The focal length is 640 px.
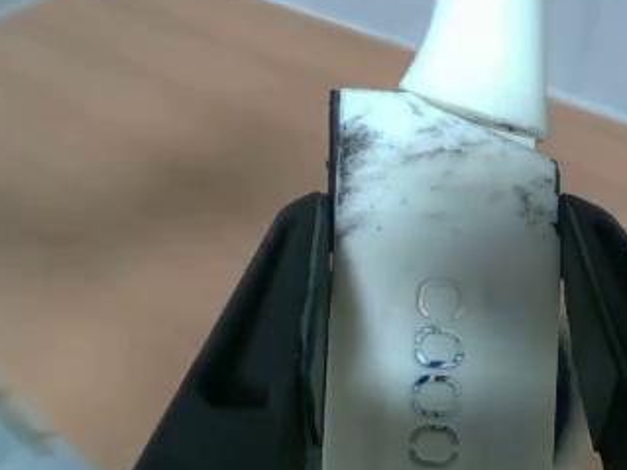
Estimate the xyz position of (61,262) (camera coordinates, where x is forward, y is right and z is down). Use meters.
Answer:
(0.653, -0.240, 0.027)

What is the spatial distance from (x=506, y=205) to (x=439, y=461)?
0.180 ft

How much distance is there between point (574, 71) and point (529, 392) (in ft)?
2.141

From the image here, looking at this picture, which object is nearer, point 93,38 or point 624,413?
point 624,413

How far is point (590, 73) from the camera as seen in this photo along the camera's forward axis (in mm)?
673

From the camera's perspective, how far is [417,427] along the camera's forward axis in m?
0.127

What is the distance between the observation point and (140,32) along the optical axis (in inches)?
40.04

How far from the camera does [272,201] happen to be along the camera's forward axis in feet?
2.155

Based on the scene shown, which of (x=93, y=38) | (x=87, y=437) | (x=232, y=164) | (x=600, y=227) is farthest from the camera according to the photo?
(x=93, y=38)

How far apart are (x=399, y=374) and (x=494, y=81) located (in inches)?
2.75

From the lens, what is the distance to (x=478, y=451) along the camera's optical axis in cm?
12.4

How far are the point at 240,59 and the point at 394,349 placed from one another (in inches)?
32.82

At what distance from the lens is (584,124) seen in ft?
2.292

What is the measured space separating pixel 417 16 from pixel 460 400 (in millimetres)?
727

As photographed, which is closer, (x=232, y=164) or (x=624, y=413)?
(x=624, y=413)

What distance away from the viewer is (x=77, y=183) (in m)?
0.745

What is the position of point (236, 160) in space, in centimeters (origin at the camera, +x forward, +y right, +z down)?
(73.8, -8.4, -8.4)

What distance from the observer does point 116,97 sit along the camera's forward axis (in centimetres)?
88.0

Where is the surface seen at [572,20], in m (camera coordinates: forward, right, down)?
(0.649, 0.275, -0.228)

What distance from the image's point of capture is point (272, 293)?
0.365ft

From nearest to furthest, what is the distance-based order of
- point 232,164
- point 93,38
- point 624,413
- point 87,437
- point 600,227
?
point 624,413, point 600,227, point 87,437, point 232,164, point 93,38

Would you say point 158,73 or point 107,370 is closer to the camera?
point 107,370
